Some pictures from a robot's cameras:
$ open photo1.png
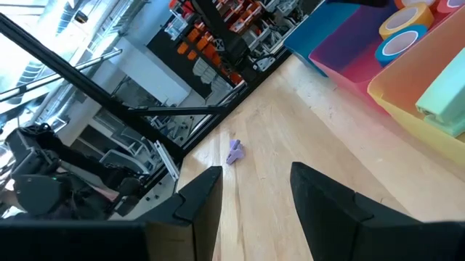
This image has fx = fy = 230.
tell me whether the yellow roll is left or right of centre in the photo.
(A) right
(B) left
A
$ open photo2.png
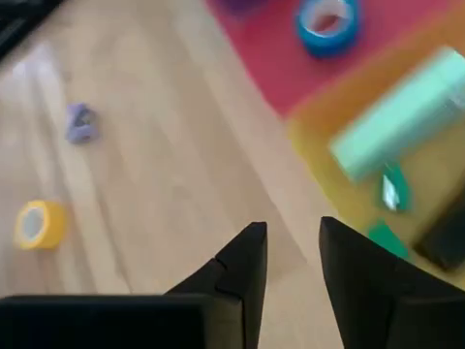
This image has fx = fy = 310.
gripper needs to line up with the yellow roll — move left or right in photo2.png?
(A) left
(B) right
A
